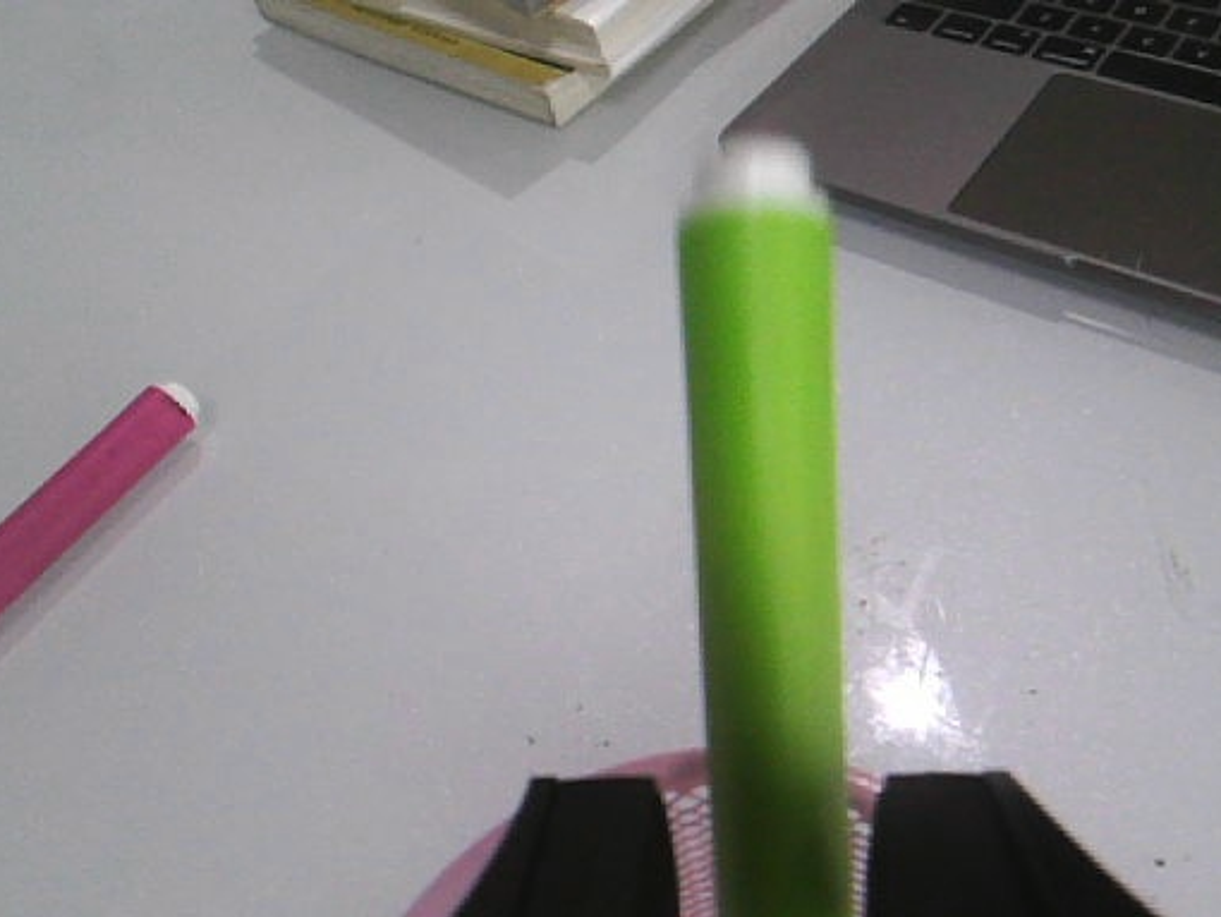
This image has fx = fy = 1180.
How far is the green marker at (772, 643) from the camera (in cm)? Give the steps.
Real span: about 1.2 cm
Edges: (703, 646), (840, 641)
Apparent span = sqrt((840 - 703)^2 + (646 - 641)^2) = 137 px
Depth = focal length * real span / apparent span = 1180 * 1.2 / 137 = 10.3 cm
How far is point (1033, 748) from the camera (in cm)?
26.1
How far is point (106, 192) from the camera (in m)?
0.411
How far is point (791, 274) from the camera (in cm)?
9.7
